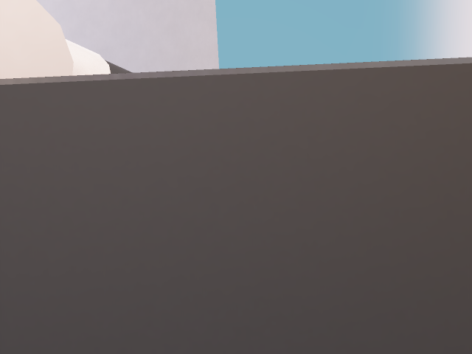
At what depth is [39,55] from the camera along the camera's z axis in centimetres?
32.6

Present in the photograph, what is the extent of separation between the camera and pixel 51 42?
0.328 metres

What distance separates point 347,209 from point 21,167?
13.3 cm

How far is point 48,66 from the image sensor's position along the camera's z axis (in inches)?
12.97

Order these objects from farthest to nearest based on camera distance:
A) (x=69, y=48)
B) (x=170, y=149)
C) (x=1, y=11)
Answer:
(x=69, y=48), (x=1, y=11), (x=170, y=149)

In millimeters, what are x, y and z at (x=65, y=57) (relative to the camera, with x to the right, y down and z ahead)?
(-87, -61, 333)

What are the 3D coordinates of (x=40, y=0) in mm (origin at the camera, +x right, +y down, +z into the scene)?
(-1359, -1226, 4521)

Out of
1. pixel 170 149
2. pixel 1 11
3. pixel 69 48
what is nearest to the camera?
pixel 170 149

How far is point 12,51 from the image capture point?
0.320m

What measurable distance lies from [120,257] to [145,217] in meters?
0.021

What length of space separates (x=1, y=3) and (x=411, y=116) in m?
0.200

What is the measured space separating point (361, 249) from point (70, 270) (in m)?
0.122

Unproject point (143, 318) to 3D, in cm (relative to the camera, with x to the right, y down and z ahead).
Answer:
(-4.0, 6.1, 28.0)

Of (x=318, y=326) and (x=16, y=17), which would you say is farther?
(x=16, y=17)

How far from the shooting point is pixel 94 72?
37.9 cm

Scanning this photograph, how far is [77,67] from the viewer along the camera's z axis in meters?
0.370

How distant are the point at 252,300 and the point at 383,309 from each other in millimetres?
55

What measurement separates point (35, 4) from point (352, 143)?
17.4 centimetres

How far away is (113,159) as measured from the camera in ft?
0.856

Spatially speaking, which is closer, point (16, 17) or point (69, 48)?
point (16, 17)

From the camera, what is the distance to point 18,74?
0.324 metres

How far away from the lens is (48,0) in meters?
4.575
